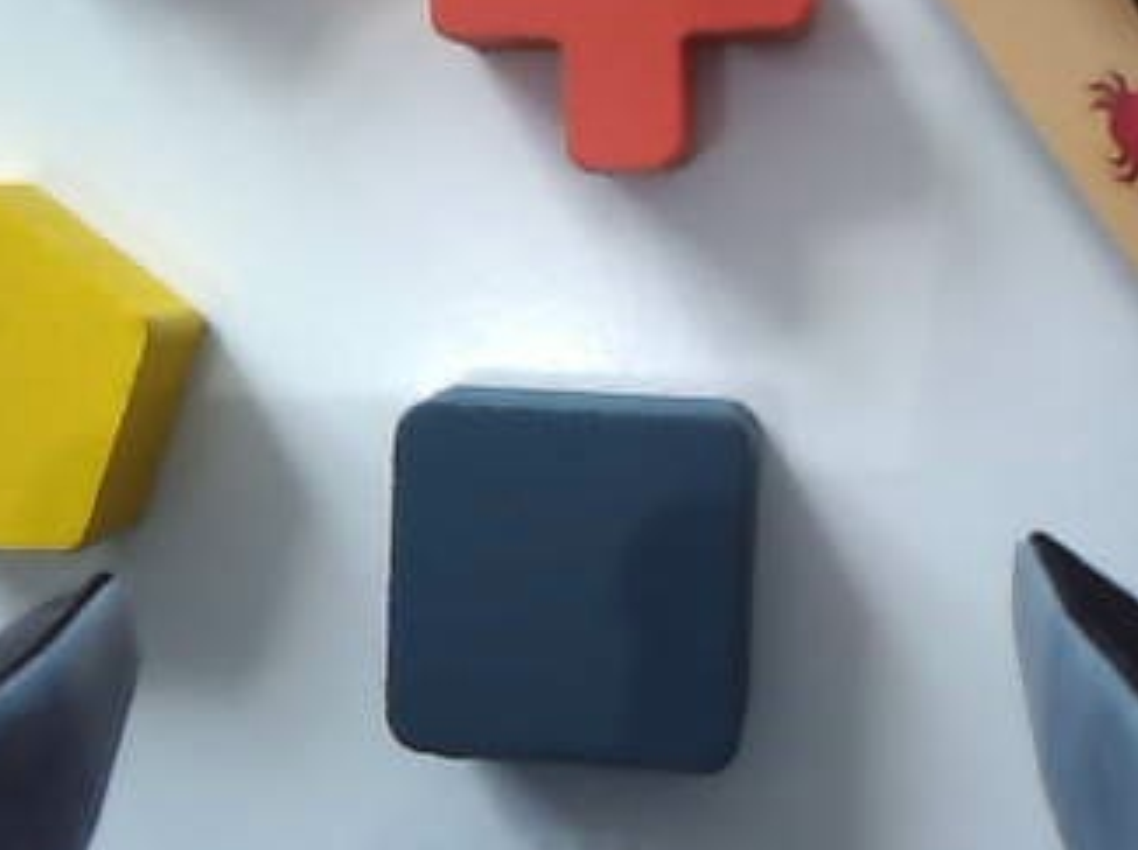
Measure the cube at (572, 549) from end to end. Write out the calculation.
True size ≈ 3.6 cm
Opposite edges: (561, 763), (581, 393)
Size in pixels = √((581 − 561)² + (763 − 393)²) = 371 px
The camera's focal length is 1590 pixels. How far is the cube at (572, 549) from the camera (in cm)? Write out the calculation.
Depth = focal length × true size ÷ size in pixels = 1590 × 3.6 ÷ 371 = 15.4 cm
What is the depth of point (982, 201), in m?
0.158
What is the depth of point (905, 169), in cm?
15.9
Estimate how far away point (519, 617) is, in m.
0.154
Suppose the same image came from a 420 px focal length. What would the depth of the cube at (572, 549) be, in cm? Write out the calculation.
Depth = focal length × true size ÷ size in pixels = 420 × 3.6 ÷ 371 = 4.1 cm
